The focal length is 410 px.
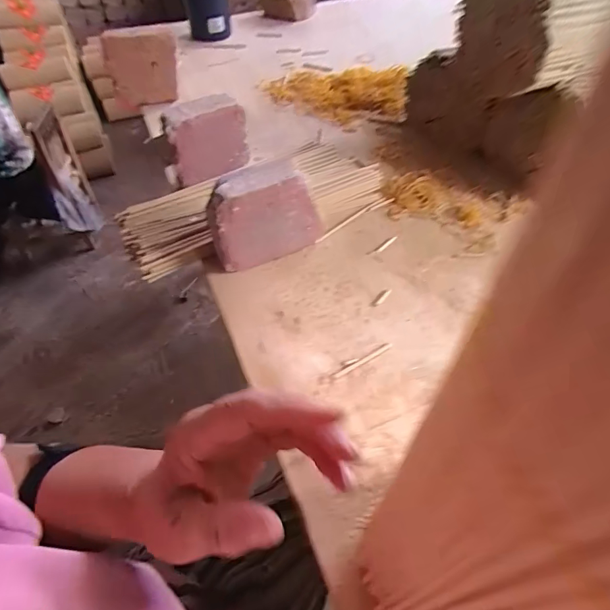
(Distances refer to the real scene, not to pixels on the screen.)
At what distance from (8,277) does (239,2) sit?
71.81 inches

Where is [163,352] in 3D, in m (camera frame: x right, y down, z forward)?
(-0.480, 0.162, 1.401)

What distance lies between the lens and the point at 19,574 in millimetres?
213

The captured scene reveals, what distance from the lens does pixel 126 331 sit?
4.746ft

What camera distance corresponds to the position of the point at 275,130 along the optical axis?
73.0cm

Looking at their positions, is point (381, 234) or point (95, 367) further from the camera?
point (95, 367)

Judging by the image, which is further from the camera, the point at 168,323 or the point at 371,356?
the point at 168,323

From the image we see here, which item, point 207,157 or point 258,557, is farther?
point 207,157

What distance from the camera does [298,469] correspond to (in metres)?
0.317

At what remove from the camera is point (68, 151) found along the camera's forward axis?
1.582 m

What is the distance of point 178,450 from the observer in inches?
8.26

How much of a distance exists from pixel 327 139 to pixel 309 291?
14.81 inches

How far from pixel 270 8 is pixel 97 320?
1.104m

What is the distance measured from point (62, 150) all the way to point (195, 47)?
88.8 centimetres

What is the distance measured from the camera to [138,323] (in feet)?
4.770

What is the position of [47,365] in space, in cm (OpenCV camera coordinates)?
(-88.9, 21.1, 142.8)

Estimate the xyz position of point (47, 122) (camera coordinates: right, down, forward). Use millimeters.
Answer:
(-896, -634, 1458)

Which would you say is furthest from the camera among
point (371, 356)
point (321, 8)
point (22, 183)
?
point (22, 183)

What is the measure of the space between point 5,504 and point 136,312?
1.290 meters

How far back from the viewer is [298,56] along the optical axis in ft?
3.134

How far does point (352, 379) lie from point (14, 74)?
270.5cm

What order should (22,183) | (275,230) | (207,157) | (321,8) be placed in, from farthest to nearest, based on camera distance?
(22,183) → (321,8) → (207,157) → (275,230)

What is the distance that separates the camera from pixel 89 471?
0.288 metres
